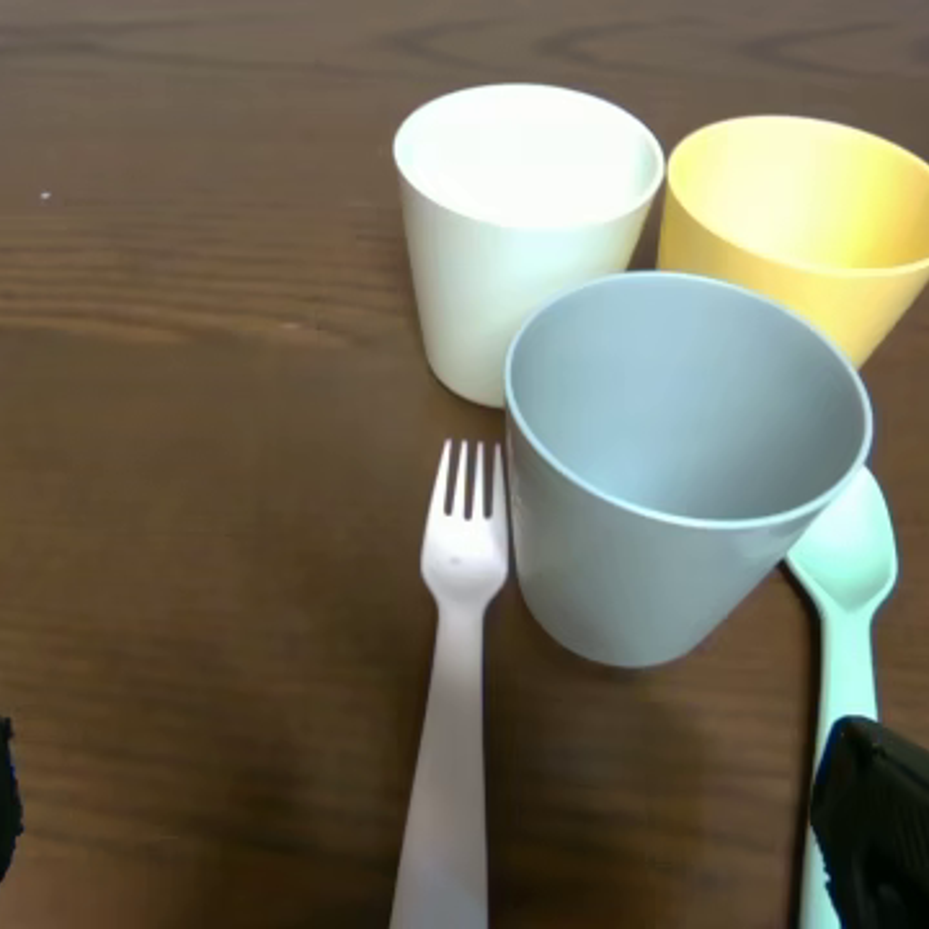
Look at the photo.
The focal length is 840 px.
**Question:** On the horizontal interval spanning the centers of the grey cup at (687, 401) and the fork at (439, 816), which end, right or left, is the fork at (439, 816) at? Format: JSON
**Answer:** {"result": "left"}

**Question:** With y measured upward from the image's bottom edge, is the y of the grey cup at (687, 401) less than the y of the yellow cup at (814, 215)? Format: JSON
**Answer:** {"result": "yes"}

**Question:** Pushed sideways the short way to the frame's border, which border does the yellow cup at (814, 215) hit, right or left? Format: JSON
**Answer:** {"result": "right"}

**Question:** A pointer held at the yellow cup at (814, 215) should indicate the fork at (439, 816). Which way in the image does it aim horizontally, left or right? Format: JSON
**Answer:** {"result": "left"}

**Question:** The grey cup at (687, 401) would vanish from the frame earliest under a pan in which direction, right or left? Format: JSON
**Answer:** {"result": "left"}

